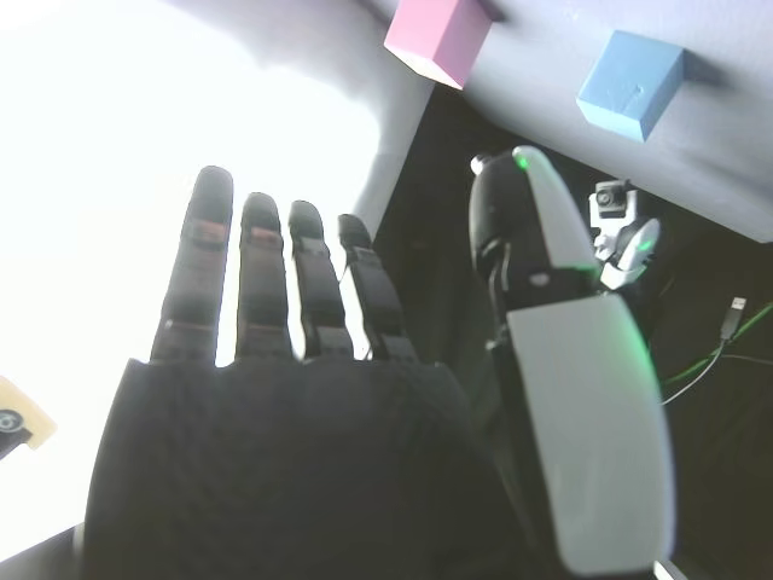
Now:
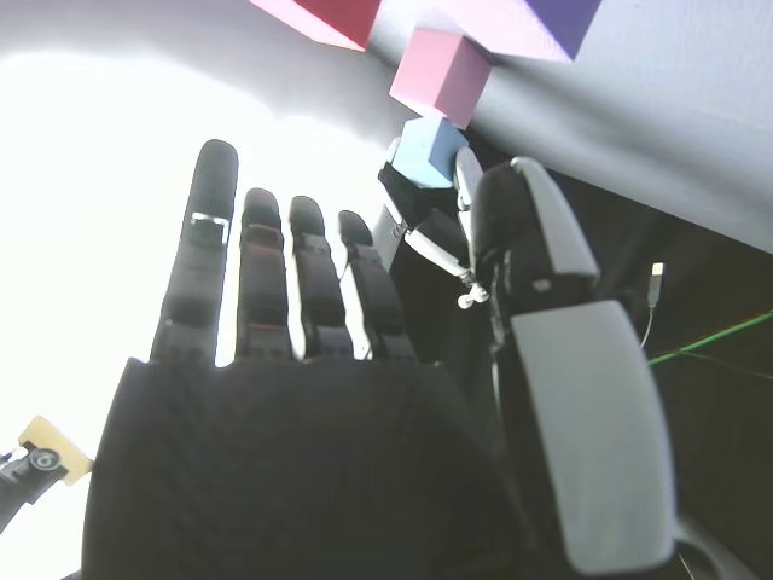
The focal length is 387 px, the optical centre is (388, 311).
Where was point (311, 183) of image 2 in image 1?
[296, 141]
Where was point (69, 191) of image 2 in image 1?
[31, 133]
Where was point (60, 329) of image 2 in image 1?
[24, 285]
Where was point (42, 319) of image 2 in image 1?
[3, 274]
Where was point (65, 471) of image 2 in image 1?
[29, 434]
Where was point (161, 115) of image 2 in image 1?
[135, 54]
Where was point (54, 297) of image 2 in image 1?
[17, 251]
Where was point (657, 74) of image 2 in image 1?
[670, 31]
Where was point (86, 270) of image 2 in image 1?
[51, 222]
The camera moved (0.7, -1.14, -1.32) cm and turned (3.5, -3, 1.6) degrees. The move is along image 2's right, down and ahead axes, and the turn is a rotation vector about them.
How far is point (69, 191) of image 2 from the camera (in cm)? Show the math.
Same point in image 1: (31, 133)
Lens distortion: too large to triangulate
Depth ≈ 33.6 cm
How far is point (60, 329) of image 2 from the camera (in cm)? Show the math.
Same point in image 1: (24, 285)
Lens distortion: too large to triangulate
Depth ≈ 37.4 cm
